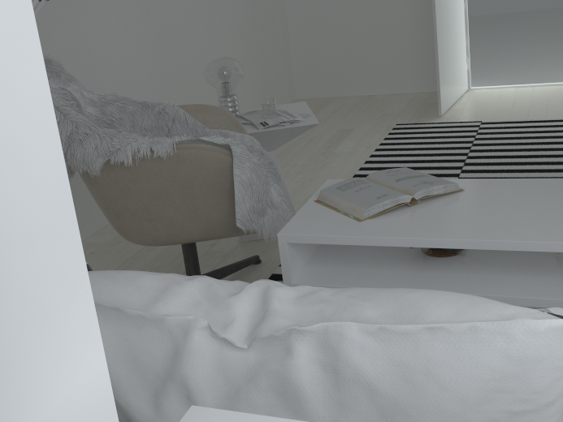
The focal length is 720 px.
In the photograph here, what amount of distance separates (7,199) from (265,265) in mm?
2663

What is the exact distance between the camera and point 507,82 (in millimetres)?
5872

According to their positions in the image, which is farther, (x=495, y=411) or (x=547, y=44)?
(x=547, y=44)

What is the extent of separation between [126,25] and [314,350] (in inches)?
136

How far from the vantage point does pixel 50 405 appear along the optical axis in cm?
33

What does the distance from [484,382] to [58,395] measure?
0.36 meters

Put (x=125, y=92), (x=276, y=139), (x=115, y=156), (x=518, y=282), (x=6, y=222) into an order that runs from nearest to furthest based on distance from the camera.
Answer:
1. (x=6, y=222)
2. (x=518, y=282)
3. (x=115, y=156)
4. (x=276, y=139)
5. (x=125, y=92)

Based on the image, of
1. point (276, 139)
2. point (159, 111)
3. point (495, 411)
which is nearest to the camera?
point (495, 411)

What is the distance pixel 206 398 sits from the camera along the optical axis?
2.30ft

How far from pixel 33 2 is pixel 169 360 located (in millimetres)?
1510

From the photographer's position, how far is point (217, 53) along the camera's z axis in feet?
15.9

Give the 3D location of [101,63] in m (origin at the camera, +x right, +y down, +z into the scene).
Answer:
(-0.92, -0.75, 3.59)

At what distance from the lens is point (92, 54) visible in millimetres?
3522

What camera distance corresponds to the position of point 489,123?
4.68m

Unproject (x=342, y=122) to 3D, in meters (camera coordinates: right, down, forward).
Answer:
(0.44, -0.64, 5.21)

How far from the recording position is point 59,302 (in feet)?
1.09

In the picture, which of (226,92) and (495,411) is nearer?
(495,411)

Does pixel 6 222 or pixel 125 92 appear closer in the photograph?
pixel 6 222

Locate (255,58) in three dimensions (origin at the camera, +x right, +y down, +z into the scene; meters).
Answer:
(-0.20, -1.17, 5.45)

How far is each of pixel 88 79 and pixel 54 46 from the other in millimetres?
284

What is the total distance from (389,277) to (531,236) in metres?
0.37

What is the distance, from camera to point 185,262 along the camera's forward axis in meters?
2.68

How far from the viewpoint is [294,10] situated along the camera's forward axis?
6026mm
